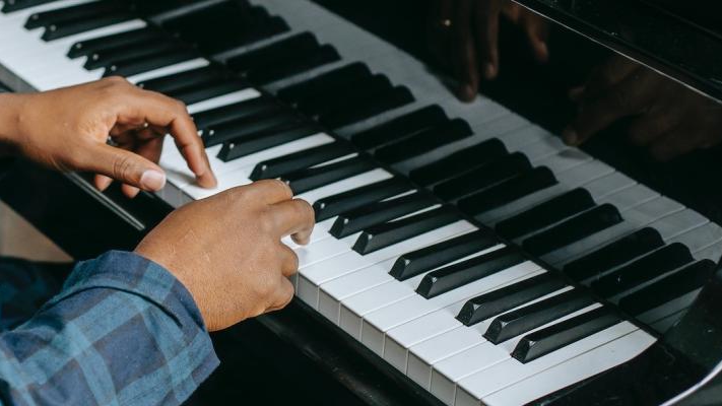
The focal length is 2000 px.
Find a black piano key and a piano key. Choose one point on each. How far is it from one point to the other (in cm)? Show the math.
Black piano key: pixel (564, 333), depth ≈ 138.6 cm
Piano key: pixel (508, 298), depth ≈ 142.1 cm
Difference in the image plane ≈ 3.9 cm
Depth difference = 142.1 − 138.6 = 3.5 cm
Total distance = √(difference in the image plane² + depth difference²) = √(3.9² + 3.5²) = 5.2 cm
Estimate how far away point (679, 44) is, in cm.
132.5
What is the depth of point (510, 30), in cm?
147.0
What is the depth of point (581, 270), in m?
1.45
